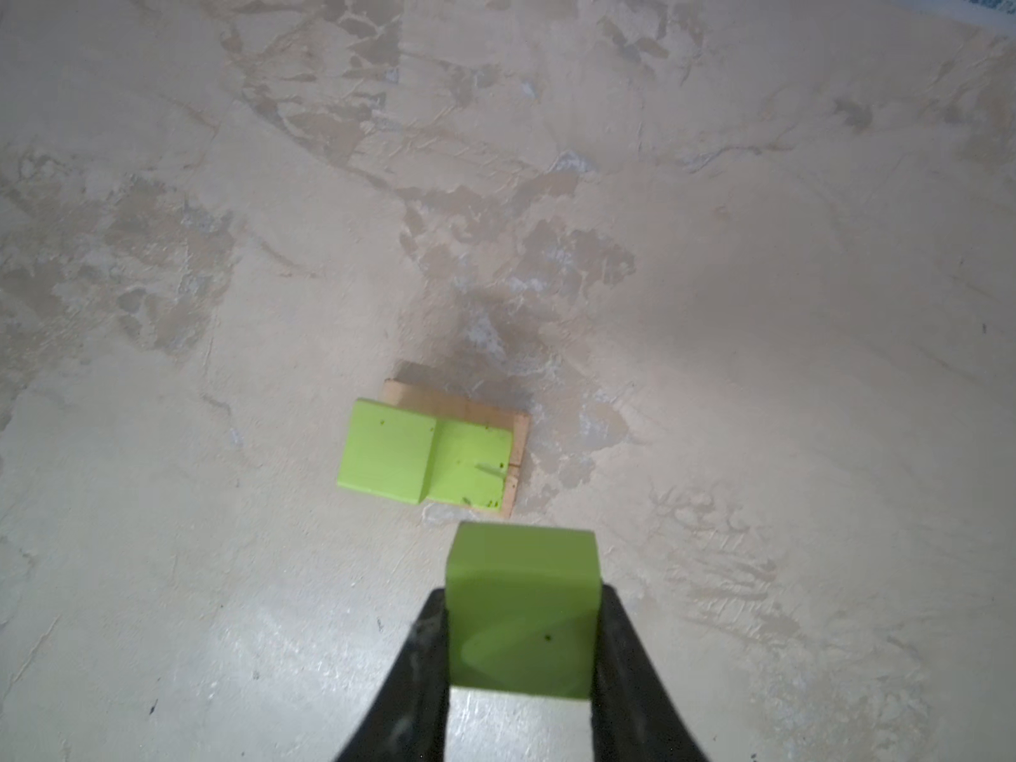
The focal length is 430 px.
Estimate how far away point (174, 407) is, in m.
0.226
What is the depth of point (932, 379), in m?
0.233
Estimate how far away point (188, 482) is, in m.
0.224
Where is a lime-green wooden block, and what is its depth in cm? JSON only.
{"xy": [522, 575], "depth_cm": 8.6}
